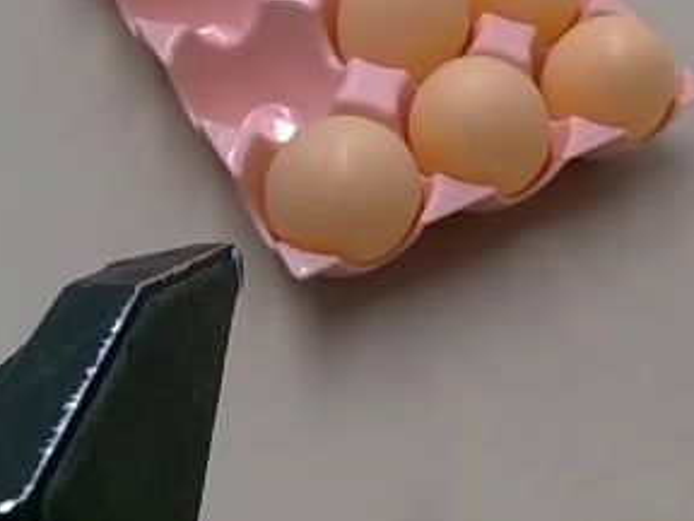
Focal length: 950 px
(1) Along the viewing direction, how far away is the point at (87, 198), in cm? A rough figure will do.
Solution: About 30 centimeters.
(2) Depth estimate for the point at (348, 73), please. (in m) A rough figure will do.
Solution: 0.28 meters from the camera.
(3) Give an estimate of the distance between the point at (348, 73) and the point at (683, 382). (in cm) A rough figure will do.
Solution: Around 13 centimeters, point to point.
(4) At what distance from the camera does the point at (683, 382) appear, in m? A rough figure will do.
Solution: 0.24 meters.
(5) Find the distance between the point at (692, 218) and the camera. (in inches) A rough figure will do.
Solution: Somewhere near 11 inches.
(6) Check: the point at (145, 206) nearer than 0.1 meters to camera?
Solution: No.
